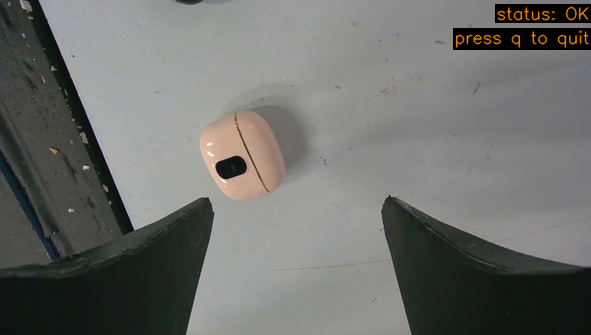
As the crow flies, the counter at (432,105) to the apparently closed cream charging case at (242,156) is 4.7in.
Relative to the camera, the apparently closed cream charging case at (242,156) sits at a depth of 6.8in.
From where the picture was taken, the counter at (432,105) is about 7.3in away.
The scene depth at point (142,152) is 7.8in.
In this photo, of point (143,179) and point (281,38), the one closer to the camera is point (281,38).
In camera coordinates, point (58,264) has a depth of 2.7in.
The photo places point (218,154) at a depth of 6.8in.
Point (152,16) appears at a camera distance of 6.5in.
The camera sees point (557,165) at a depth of 7.9in.
